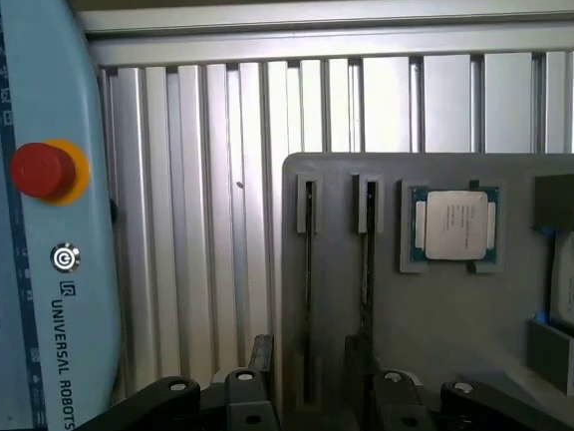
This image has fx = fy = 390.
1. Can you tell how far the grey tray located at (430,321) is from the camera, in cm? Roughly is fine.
26 cm from the camera.
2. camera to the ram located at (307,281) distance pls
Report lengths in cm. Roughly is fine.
Somewhere near 25 cm.
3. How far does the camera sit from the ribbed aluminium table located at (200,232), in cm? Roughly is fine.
27 cm or so.
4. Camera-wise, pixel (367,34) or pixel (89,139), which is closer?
Pixel (89,139) sits closer.
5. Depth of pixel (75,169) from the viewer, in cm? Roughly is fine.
I'd say 22 cm.
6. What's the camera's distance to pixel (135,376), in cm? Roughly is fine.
About 27 cm from the camera.
